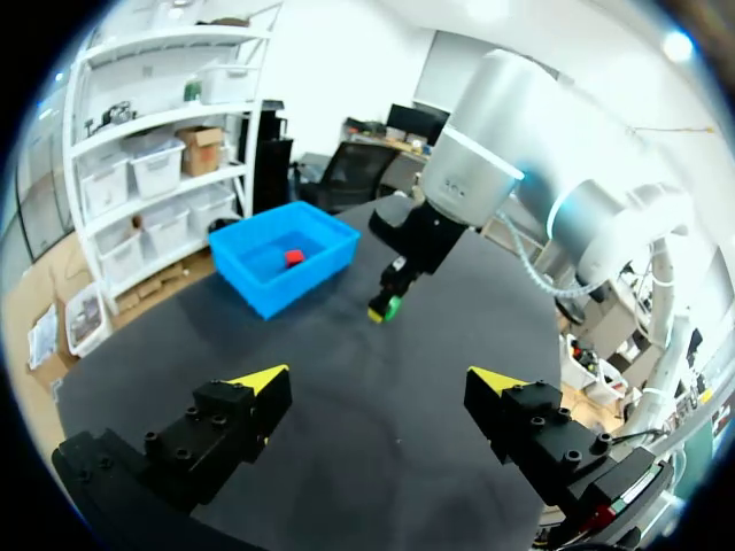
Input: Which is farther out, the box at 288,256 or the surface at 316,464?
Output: The box at 288,256 is farther.
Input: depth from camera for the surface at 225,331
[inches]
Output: The surface at 225,331 sits about 11.4 in away.
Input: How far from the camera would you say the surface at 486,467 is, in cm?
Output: Roughly 23.0 cm from the viewpoint.
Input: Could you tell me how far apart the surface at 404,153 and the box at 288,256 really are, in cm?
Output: 237.6 cm or so.
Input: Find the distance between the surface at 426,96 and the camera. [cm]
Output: Its depth is about 265.5 cm.
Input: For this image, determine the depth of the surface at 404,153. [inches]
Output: Depth: 91.6 in.
